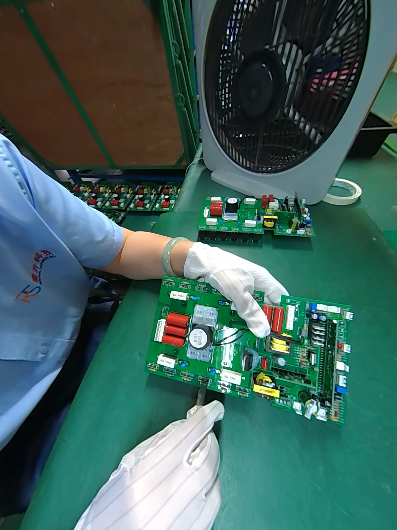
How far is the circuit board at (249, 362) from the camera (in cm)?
21.1
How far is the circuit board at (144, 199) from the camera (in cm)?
95.1
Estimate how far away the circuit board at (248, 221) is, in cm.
41.2
